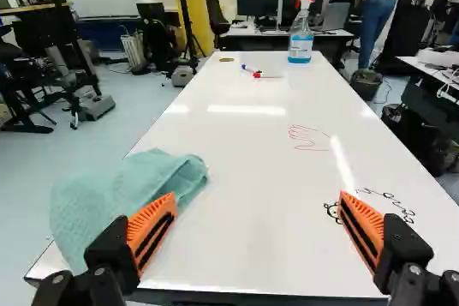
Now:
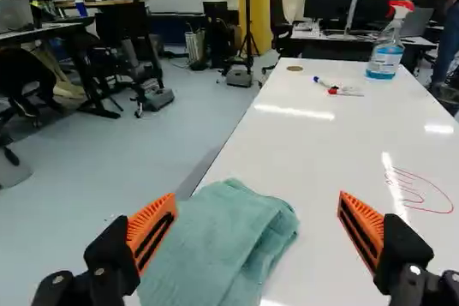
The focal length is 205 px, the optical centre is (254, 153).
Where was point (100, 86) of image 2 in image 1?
[26, 100]
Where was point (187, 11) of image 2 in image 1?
[121, 14]
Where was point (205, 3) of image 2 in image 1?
[138, 5]
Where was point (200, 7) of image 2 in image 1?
[135, 9]
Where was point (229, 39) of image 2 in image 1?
[170, 40]
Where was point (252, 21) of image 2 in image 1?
[192, 21]
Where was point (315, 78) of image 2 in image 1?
[243, 65]
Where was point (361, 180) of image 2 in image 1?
[269, 137]
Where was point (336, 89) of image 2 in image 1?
[259, 73]
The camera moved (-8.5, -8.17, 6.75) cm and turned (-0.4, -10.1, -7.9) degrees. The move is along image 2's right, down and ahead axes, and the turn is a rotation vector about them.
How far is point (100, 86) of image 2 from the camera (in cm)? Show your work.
Match in image 1: (26, 100)
Lens distortion: too large to triangulate
Depth ≈ 250.4 cm
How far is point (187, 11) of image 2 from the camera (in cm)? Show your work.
Match in image 1: (121, 14)
Lens distortion: small
Corrected for the turn = (121, 14) rotated by (0.4, 10.1, 7.9) degrees = (185, 10)
Disparity in x = 185 - 187 = -2 px, too small to triangulate
Depth ≈ 405.3 cm
